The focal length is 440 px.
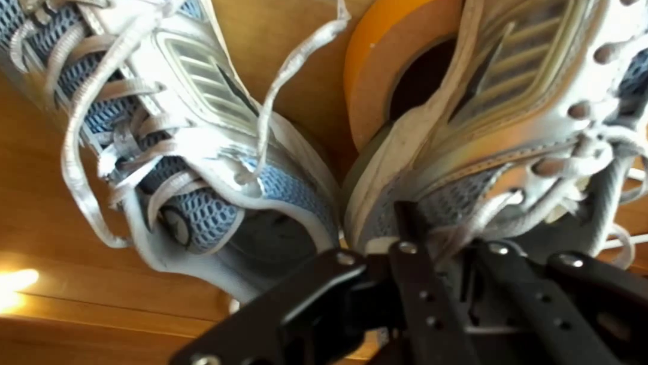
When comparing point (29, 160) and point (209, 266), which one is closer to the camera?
point (209, 266)

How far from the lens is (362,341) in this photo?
123 millimetres

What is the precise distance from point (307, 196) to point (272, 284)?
7.0cm

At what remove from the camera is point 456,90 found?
15.7 centimetres

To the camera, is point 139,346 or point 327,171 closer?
point 327,171

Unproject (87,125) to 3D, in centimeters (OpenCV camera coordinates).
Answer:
(-9.6, -2.3, 18.4)

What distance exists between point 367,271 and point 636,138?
0.301 ft

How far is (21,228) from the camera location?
30.1 centimetres

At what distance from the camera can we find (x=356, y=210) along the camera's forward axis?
20.4cm

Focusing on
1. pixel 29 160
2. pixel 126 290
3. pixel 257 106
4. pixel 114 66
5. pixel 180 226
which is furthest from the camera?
pixel 126 290

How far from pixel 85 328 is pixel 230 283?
0.583 ft

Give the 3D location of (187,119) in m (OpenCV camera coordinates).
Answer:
(-0.052, -0.024, 0.170)

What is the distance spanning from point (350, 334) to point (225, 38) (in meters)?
0.182

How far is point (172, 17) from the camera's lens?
18.2 cm

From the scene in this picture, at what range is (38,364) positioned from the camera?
34.6cm

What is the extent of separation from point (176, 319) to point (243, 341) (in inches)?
11.72

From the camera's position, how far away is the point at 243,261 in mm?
242

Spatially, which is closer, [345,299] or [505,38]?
[345,299]

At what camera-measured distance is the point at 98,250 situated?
317 millimetres

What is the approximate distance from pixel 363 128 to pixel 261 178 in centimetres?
7.3

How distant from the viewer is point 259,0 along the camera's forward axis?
23.5 cm

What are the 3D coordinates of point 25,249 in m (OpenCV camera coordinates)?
(-0.203, 0.045, 0.310)

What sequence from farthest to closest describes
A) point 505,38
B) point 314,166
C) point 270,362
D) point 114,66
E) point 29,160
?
point 29,160
point 314,166
point 114,66
point 505,38
point 270,362
